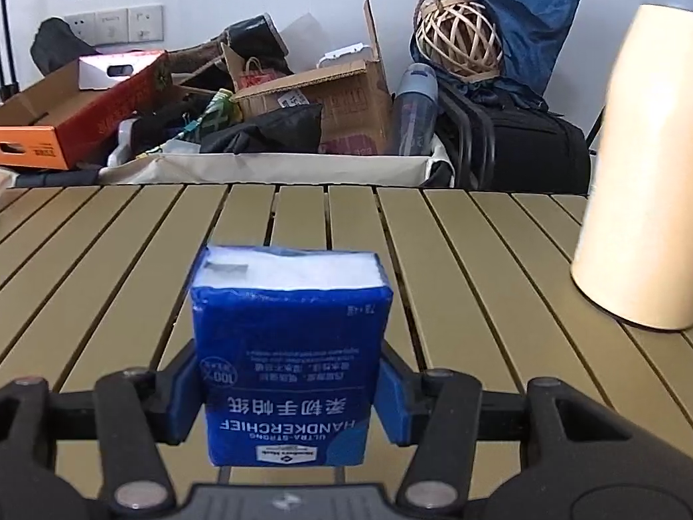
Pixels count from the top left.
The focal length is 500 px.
In the picture, would the tissue pack be moved right or left to get to the tall cream thermos jug?
A: right B: left
Answer: A: right
Moving the tall cream thermos jug so it sits at the tissue pack: farther from the camera, or closer to the camera?
A: farther B: closer
Answer: B: closer
In this gripper camera view, is the tissue pack narrow enough to fit between fingers that open to 9 cm?
A: No B: Yes
Answer: B: Yes
In the image, to move the tissue pack to the tall cream thermos jug, is the direction down or up?
A: down B: up
Answer: B: up
